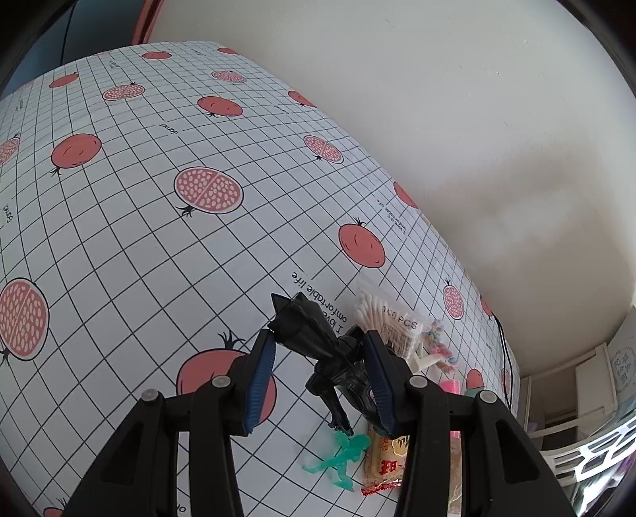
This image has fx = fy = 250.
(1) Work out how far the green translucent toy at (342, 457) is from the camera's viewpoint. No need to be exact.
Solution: Approximately 15 centimetres
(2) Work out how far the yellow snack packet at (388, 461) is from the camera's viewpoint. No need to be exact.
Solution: Approximately 15 centimetres
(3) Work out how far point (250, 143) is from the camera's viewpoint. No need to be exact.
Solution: Approximately 27 centimetres
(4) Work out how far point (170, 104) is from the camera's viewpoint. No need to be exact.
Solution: Approximately 23 centimetres
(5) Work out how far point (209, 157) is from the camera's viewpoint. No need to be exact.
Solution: Approximately 23 centimetres
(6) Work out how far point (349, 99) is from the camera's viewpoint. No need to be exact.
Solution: Approximately 43 centimetres
